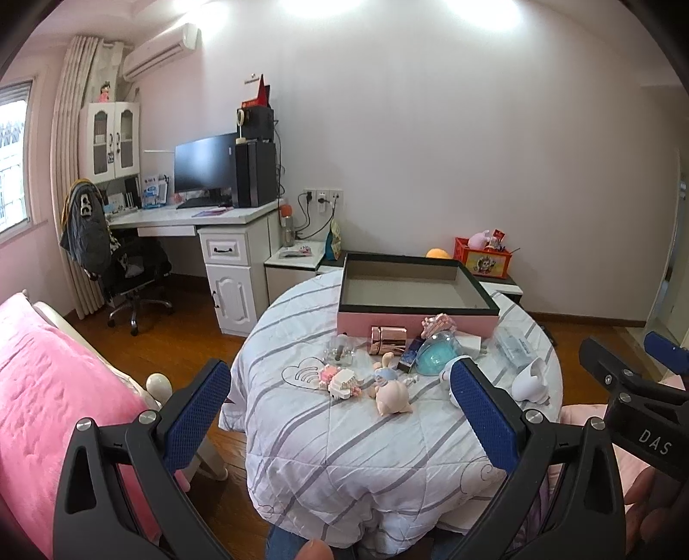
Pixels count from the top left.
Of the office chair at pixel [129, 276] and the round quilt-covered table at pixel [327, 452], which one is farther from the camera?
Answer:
office chair
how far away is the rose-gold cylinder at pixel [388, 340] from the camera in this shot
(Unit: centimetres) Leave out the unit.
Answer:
37
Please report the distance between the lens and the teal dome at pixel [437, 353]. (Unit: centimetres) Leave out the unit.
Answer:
36
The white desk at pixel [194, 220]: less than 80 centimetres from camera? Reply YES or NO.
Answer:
NO.
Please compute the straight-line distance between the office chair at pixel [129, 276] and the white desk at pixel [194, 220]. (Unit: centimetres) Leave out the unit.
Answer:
67
